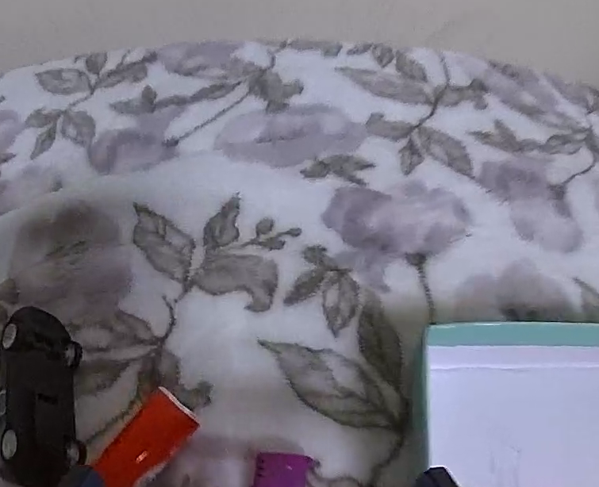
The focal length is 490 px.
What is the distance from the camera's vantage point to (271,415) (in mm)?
175

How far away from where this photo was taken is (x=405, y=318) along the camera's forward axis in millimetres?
197

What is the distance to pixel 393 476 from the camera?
0.16 m

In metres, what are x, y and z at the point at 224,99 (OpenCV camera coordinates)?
(-0.042, -0.086, 0.278)

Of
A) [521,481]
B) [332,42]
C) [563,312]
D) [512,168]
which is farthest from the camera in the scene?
[332,42]

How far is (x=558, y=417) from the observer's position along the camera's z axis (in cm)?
17.0

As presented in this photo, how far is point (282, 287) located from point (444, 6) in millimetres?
237

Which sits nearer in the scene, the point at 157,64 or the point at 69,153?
the point at 69,153

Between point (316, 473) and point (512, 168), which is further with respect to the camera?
point (512, 168)

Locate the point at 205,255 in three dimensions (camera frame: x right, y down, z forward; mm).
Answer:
(-41, 5, 214)

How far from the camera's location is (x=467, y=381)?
0.18m

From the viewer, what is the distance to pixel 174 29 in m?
0.32

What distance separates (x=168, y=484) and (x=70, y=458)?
4.0 centimetres

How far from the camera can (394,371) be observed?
0.18m

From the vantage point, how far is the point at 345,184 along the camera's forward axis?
0.24m

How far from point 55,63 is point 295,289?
264 mm

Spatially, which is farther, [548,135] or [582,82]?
[582,82]

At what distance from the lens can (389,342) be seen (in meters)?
0.19

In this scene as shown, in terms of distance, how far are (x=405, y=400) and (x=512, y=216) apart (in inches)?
4.45

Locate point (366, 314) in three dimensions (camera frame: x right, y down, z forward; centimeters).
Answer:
(2.8, 2.9, 19.8)

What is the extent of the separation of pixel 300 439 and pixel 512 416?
85 mm

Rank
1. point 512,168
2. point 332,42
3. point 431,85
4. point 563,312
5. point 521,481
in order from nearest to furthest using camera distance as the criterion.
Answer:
1. point 521,481
2. point 563,312
3. point 512,168
4. point 431,85
5. point 332,42

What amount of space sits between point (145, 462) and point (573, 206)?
0.24 m
